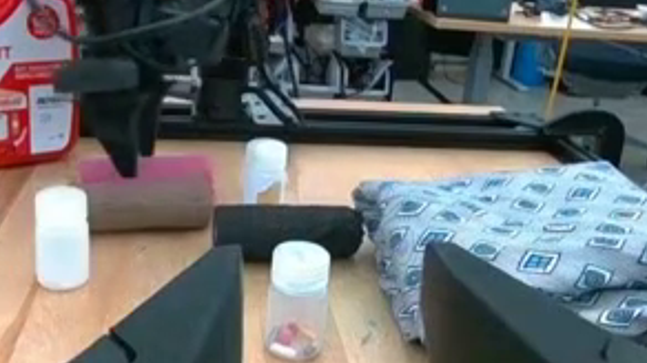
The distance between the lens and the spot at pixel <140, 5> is 20.2 inches.
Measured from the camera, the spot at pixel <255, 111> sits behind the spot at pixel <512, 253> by 14.2 inches.
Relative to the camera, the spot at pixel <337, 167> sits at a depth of 28.2 inches.
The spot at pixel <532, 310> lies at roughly 3.3 inches from the camera.
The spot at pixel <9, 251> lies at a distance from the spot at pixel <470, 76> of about 97.9 inches.
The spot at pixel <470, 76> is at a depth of 110.5 inches.
